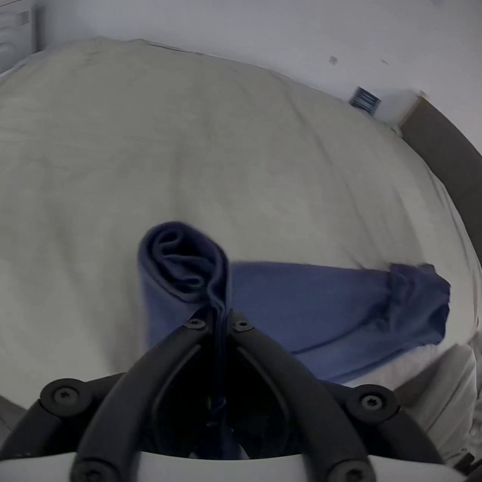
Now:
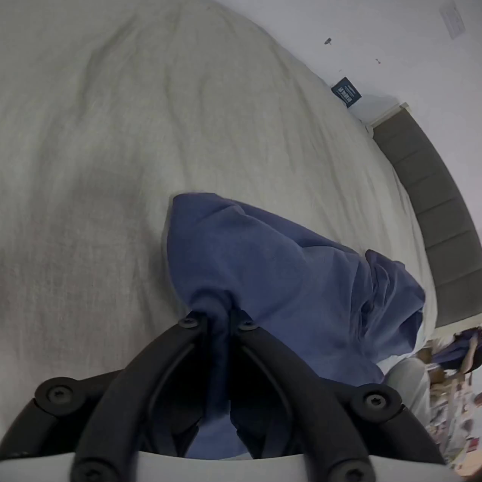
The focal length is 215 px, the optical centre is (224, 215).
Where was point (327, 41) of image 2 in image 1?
[333, 60]
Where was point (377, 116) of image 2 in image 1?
[400, 113]
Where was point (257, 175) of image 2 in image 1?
[298, 244]
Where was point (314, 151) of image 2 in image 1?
[340, 199]
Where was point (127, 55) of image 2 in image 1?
[195, 181]
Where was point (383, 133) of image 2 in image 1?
[410, 130]
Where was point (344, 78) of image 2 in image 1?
[358, 88]
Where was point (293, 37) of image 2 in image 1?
[301, 67]
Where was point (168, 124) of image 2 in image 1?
[239, 231]
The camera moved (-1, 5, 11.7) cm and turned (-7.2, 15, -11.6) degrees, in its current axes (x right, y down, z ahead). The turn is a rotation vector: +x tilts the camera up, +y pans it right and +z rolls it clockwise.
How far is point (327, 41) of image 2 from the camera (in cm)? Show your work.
Same point in image 1: (333, 60)
Lens distortion: too large to triangulate
Depth by eye ≈ 73.8 cm
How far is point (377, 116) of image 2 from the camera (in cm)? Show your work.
Same point in image 1: (400, 113)
Lens distortion: too large to triangulate
Depth by eye ≈ 104.3 cm
